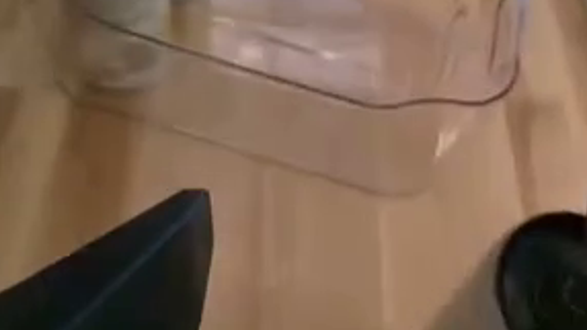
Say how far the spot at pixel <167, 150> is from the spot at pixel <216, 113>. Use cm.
3.9 centimetres
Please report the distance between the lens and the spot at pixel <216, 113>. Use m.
0.407 metres
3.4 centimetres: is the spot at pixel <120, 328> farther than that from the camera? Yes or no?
yes
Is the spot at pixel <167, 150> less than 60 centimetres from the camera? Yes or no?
yes
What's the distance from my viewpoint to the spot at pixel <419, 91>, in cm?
43.5 centimetres
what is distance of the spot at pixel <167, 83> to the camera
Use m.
0.415 metres
